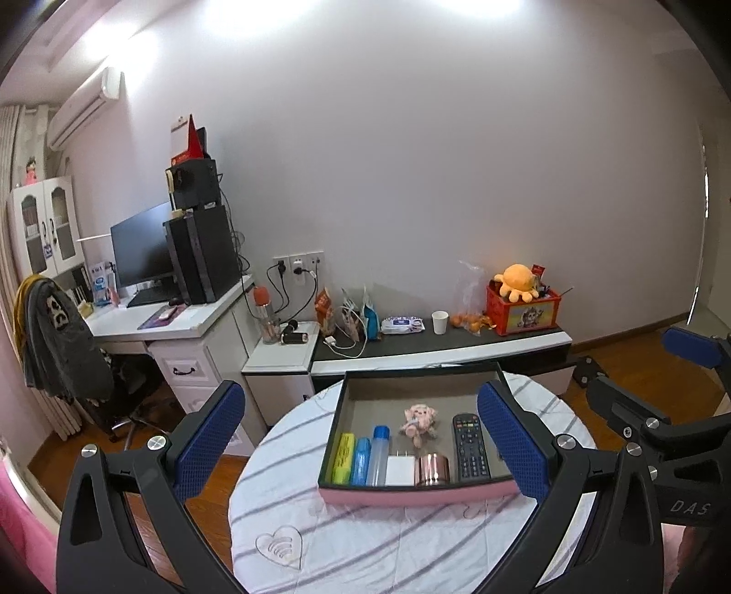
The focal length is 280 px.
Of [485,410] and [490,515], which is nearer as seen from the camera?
[485,410]

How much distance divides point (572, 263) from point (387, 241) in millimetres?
1061

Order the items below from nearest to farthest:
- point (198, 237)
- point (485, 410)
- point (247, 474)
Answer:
1. point (485, 410)
2. point (247, 474)
3. point (198, 237)

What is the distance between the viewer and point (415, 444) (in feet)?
1.20

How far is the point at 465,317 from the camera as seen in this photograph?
1231mm

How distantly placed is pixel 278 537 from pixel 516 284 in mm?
1211

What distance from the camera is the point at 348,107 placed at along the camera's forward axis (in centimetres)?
101.6

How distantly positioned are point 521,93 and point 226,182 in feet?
4.94

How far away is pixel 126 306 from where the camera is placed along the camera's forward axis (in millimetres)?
1178

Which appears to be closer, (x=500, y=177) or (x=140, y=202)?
(x=500, y=177)

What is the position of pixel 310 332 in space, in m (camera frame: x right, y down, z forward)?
(-0.229, 0.149, 1.316)

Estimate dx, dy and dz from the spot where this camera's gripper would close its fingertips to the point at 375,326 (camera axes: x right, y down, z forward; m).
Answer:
(0.072, 0.079, 1.096)

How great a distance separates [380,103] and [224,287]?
104.3 cm

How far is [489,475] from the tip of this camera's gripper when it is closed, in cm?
31.1

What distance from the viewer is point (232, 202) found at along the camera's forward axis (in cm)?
119.8

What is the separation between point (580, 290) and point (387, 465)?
1.60 metres

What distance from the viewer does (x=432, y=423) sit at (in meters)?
0.42

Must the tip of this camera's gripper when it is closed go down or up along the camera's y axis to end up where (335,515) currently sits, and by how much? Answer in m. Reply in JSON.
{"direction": "down", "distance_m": 0.249}

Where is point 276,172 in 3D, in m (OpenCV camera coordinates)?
(-0.371, -0.581, 1.140)

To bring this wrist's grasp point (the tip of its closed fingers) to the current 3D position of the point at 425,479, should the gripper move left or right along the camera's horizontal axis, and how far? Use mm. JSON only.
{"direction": "right", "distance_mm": 84}

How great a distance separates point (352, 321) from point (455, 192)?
74.4 centimetres

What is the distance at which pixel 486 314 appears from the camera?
1.31 meters

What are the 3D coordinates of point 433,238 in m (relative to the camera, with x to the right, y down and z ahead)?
(0.337, -0.281, 1.224)

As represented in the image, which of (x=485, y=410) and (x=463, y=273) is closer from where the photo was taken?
(x=485, y=410)

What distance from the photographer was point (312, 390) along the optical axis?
1.11m

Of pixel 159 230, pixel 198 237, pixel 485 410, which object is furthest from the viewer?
pixel 159 230

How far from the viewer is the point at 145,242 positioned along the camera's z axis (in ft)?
3.64
